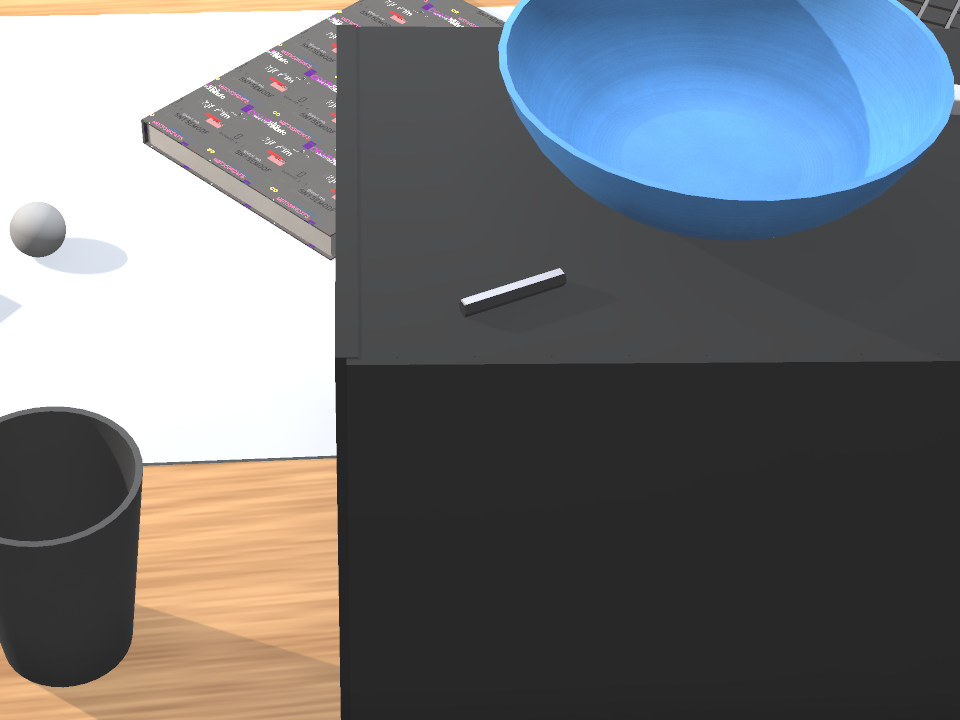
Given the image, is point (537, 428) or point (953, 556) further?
point (953, 556)

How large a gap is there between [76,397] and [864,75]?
42.9cm

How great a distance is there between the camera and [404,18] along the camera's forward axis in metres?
1.259

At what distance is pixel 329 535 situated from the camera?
37.96 inches

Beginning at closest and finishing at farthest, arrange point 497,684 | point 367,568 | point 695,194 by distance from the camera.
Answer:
point 695,194 < point 367,568 < point 497,684

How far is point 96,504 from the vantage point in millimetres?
898

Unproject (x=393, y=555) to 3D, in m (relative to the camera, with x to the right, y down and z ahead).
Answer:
(-0.033, 0.076, 0.793)

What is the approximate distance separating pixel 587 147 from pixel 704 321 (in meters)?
0.103

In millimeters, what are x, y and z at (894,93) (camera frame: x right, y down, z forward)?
(164, -105, 811)

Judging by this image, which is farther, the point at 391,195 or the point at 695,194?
the point at 391,195

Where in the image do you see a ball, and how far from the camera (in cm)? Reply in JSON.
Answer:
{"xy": [37, 229], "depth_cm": 108.4}

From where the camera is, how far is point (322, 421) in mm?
1018

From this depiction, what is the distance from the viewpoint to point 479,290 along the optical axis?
758mm

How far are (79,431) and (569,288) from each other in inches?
9.52

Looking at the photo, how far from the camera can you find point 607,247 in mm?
779

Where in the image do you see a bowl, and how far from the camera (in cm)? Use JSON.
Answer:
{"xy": [728, 105], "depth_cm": 84.4}

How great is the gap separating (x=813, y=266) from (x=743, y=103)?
10.0cm

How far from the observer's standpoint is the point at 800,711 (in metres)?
0.871

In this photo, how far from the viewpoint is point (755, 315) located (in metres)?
0.753
